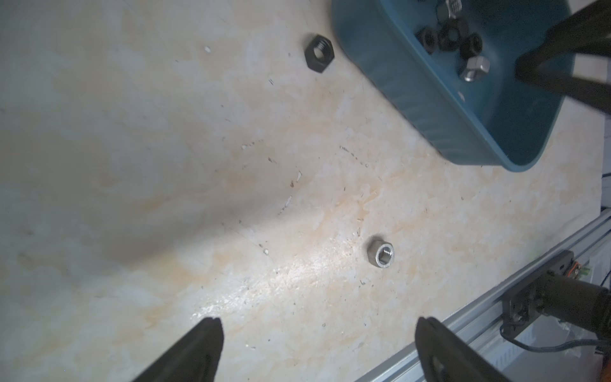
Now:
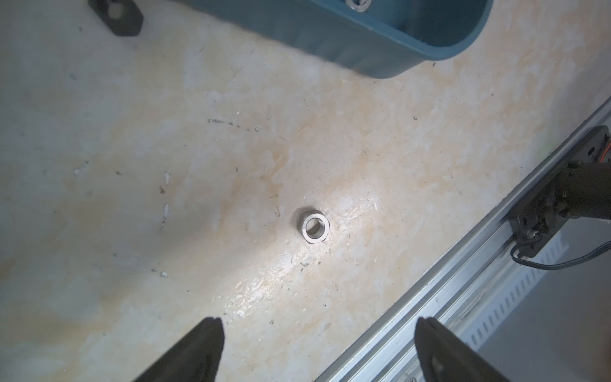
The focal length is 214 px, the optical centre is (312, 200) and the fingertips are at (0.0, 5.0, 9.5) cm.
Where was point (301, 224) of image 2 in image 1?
[375, 249]
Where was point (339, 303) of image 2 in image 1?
[375, 327]
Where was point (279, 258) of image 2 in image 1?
[347, 270]
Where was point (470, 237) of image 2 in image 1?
[474, 305]
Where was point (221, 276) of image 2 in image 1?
[304, 269]
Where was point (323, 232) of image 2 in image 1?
[388, 261]
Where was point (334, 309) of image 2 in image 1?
[370, 331]
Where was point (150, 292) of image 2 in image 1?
[251, 263]
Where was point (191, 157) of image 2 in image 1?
[319, 167]
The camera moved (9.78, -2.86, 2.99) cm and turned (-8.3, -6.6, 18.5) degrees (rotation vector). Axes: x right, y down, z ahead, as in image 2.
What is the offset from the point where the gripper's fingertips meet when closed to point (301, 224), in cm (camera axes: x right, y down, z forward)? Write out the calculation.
Match in image 1: (375, 249)
Lens distortion: small
Corrected for the turn = (375, 249) rotated by (8.3, 6.6, -18.5) degrees = (409, 192)
Disparity in x = 409 - 301 = 108 px
Pixels from centre = 409 - 312 = 97 px
Depth = (focal length · move right - pixels from centre · move ahead) / disparity = (214 · 9.78 - 97 · 2.99) / 108 = (2092.92 - 290.03) / 108 = 1802.89 / 108 = 16.7 cm
Right of the camera = (x - centre x) · depth / focal length = (301 - 312) · 16.7 / 214 = -0.9 cm
Down from the camera = (y - centre y) · depth / focal length = (224 - 200) · 16.7 / 214 = 1.9 cm
Offset = (right, down, depth) - fingertips = (-0.9, 1.9, 16.7) - (0.0, 5.0, 9.5) = (-0.9, -3.1, 7.2) cm
Between the fingers? no
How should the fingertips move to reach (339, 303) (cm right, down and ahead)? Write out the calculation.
Match in image 1: (375, 327)
Lens distortion: small
Corrected for the turn = (375, 327) rotated by (8.3, 6.6, -18.5) degrees = (430, 265)
Disparity in x = 430 - 339 = 91 px
Pixels from centre = 430 - 312 = 118 px
Depth = (focal length · move right - pixels from centre · move ahead) / disparity = (214 · 9.78 - 118 · 2.99) / 91 = (2092.92 - 352.82) / 91 = 1740.1 / 91 = 19.1 cm
Right of the camera ≈ 2.4 cm
Down from the camera ≈ 8.6 cm
Offset = (right, down, depth) - fingertips = (2.4, 8.6, 19.1) - (0.0, 5.0, 9.5) = (2.4, 3.6, 9.6) cm
Between the fingers? no
